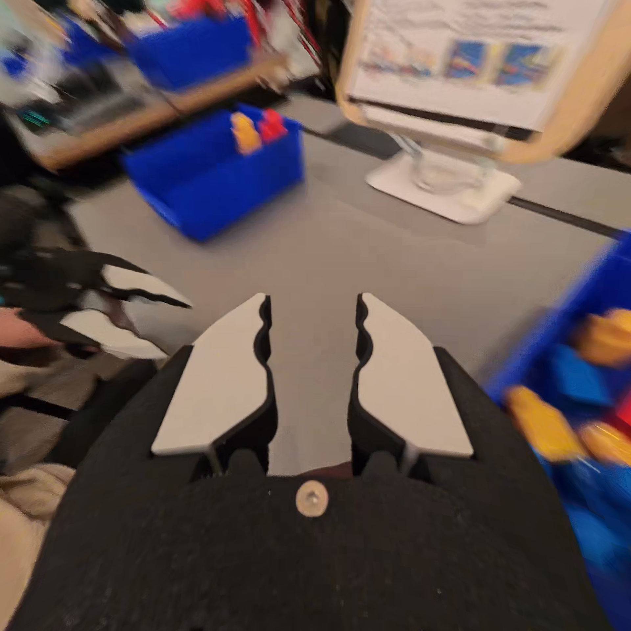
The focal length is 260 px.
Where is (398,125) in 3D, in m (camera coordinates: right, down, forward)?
(0.117, -0.268, 0.374)

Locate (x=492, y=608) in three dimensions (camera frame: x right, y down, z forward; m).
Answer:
(0.025, 0.042, 0.038)

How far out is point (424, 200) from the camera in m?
0.472

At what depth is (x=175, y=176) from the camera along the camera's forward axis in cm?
57.3

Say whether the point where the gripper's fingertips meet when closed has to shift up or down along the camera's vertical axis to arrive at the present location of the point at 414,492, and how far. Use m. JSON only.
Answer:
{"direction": "down", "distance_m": 0.043}

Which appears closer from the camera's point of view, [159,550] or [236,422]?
[159,550]

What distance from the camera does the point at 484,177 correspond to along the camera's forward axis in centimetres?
45.5

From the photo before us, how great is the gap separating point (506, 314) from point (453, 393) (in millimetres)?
321

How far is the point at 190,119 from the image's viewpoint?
768 mm

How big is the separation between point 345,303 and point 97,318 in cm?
28.2

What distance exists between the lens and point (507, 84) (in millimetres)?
303

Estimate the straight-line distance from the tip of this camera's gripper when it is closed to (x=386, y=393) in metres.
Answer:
0.078

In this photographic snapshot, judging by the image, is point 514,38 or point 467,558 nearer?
point 467,558

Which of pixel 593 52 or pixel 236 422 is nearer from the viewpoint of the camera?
pixel 236 422

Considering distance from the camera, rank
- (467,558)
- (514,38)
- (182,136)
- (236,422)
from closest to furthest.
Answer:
(467,558) → (236,422) → (514,38) → (182,136)

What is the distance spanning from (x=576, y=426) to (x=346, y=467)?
0.713 ft

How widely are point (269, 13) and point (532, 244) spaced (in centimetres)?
130.6

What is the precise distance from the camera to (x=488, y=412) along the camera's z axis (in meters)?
0.070

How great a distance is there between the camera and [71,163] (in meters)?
0.743

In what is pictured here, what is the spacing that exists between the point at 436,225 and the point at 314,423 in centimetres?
36.5

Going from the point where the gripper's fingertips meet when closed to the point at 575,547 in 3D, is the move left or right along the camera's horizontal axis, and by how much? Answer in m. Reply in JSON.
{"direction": "right", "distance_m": 0.047}

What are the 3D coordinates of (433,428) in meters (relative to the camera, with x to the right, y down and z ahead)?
(0.029, 0.028, 0.066)

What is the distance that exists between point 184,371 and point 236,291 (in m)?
0.345

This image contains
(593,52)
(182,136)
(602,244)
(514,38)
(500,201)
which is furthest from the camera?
(182,136)

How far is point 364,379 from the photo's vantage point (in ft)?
0.260

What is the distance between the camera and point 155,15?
1.012m

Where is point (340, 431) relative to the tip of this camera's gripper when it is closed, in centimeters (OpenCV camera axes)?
(2.6, 13.0, 13.2)
